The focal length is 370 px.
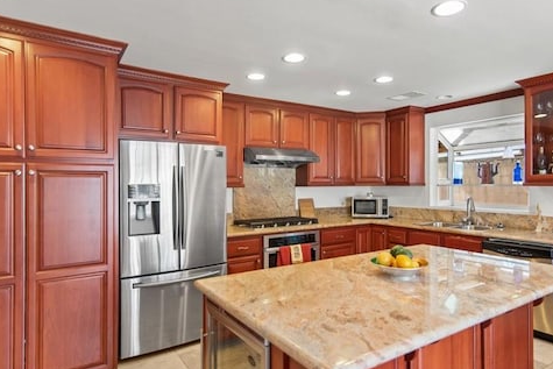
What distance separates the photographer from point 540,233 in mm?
3360

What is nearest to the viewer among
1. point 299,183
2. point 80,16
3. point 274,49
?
point 80,16

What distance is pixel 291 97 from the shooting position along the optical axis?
13.7 ft

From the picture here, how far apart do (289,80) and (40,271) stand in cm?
247

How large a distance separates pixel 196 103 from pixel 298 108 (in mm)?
1486

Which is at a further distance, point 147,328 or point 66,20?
point 147,328

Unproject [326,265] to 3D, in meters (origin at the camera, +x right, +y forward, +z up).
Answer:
(0.30, 2.16, -0.48)

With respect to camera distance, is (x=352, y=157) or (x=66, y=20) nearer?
(x=66, y=20)

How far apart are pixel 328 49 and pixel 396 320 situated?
2.01 metres

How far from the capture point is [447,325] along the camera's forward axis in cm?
123

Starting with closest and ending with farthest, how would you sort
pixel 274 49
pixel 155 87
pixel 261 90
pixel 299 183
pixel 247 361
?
pixel 247 361
pixel 274 49
pixel 155 87
pixel 261 90
pixel 299 183

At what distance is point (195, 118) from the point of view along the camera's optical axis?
135 inches

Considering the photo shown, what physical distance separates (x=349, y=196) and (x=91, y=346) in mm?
3717

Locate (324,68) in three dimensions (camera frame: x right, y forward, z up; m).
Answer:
(0.41, 3.08, 0.98)

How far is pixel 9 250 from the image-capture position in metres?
2.33

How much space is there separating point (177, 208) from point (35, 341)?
1.28 metres

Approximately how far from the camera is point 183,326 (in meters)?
3.22

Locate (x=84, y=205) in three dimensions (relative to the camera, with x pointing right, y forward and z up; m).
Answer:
(-1.27, 2.55, -0.14)

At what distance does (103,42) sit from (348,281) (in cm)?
221

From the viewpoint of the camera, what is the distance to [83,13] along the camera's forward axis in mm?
2179

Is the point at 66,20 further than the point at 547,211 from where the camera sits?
No

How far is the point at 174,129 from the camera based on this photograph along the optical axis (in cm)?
332

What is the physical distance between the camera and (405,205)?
5084mm
